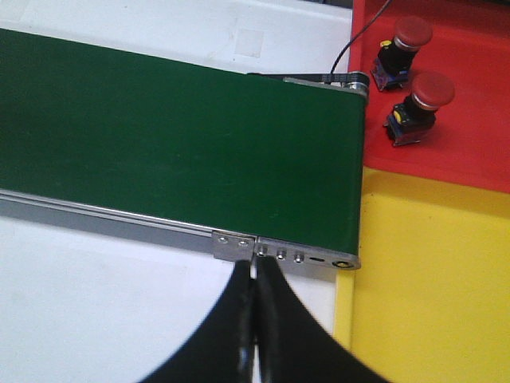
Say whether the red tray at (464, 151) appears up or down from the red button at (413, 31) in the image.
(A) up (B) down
B
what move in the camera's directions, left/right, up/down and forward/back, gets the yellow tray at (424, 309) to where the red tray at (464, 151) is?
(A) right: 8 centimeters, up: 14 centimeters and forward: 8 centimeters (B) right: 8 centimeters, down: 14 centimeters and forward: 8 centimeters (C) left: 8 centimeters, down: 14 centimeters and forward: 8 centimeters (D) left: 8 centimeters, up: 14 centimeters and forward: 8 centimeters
A
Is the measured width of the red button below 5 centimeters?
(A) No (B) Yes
B
